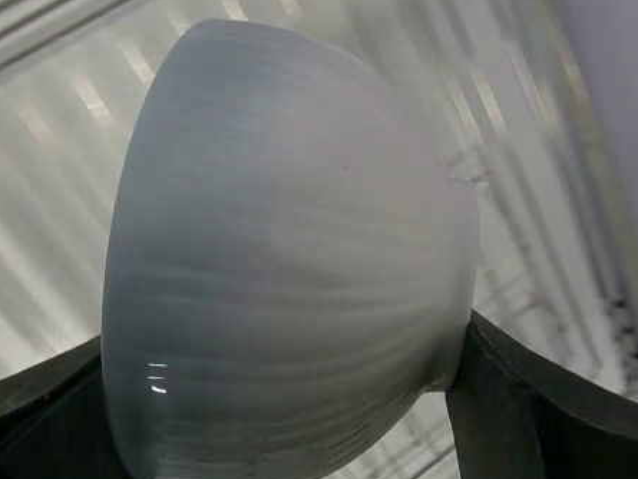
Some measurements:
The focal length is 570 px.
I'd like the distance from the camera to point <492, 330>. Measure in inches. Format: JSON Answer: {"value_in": 4.6}
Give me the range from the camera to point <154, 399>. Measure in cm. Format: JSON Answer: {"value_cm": 9.1}
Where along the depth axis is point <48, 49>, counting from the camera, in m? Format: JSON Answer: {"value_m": 0.307}
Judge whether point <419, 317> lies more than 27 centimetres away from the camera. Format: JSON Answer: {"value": false}
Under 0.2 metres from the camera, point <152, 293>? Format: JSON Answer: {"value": true}
